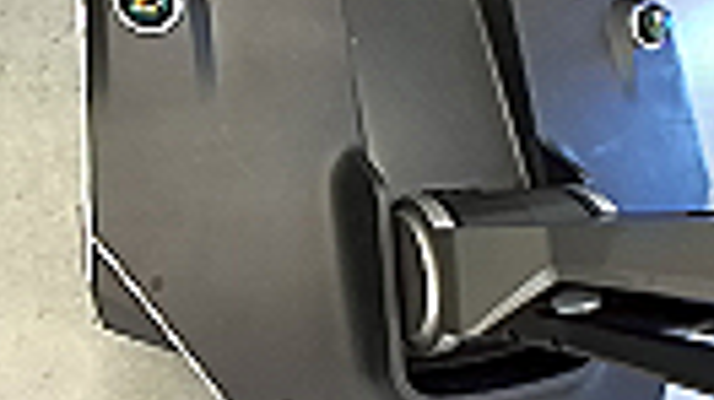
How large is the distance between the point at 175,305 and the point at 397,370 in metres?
0.18

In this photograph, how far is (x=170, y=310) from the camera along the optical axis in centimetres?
37.4

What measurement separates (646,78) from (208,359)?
561 mm

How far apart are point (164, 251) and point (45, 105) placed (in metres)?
0.41

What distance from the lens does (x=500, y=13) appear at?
0.55m

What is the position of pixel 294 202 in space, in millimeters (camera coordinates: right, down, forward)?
(-53, 2, 416)

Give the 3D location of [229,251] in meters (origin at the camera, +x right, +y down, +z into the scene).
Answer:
(-0.102, 0.042, 0.394)

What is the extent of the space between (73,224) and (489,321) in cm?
58.1

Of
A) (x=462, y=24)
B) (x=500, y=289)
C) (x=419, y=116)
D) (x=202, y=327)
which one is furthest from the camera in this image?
(x=462, y=24)

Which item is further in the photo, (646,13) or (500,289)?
(646,13)

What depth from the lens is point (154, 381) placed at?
681 millimetres

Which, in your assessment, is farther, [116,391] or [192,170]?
[116,391]

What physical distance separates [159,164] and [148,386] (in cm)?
42.6

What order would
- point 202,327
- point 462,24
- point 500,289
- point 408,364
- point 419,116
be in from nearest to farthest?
point 500,289
point 202,327
point 408,364
point 419,116
point 462,24

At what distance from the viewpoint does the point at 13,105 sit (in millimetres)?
642

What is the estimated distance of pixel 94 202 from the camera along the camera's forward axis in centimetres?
37.6

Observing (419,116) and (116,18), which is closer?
(116,18)

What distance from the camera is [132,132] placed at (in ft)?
1.29

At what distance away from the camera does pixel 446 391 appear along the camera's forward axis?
0.41 meters

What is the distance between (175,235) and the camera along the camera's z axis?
38.7cm

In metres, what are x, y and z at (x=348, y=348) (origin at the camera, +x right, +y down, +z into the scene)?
(-0.007, 0.122, 0.399)

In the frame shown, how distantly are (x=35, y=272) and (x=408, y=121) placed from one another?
0.53m

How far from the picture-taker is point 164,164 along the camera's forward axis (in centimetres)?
39.6
